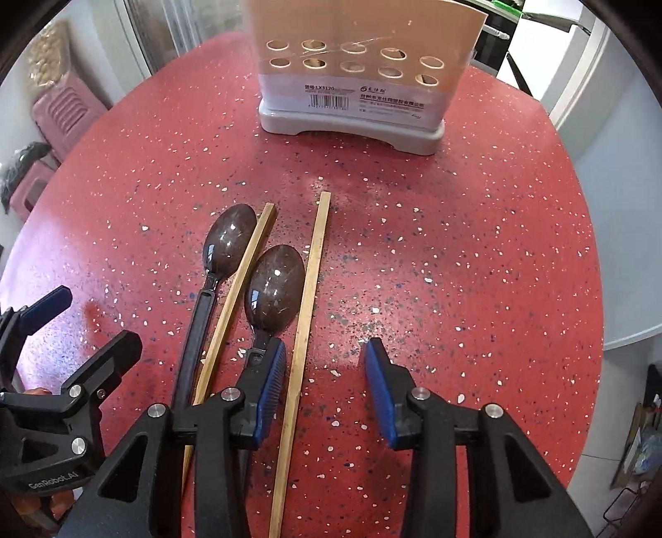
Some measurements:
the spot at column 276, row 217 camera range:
0.156 meters
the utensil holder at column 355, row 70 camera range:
0.120 meters
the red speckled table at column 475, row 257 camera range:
0.146 meters
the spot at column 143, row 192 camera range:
0.170 meters
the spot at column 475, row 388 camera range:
0.119 meters
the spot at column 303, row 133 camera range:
0.184 meters
